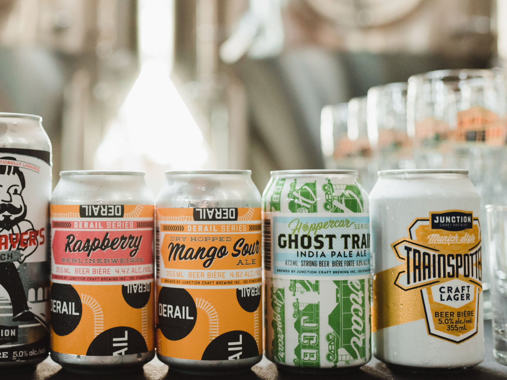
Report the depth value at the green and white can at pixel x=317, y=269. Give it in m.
0.542 m

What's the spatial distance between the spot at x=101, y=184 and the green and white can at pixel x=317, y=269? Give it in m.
0.141 m

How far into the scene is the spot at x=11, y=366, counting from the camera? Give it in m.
0.555 m

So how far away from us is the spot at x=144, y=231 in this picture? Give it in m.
0.557 m

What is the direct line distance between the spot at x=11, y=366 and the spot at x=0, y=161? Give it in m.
0.127 m

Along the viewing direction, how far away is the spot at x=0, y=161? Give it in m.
0.555 m

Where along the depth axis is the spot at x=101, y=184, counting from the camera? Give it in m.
0.556 m

